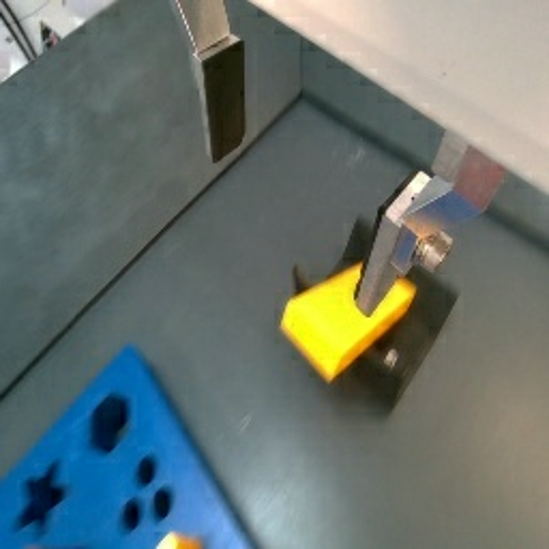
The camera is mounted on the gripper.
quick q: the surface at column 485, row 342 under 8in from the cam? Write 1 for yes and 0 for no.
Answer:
0
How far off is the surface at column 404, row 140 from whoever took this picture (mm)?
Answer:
444mm
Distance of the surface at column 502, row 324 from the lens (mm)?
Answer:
339mm
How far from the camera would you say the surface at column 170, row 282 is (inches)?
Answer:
17in
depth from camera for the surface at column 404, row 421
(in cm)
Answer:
32cm
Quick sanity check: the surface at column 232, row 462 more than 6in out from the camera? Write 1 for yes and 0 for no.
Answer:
1
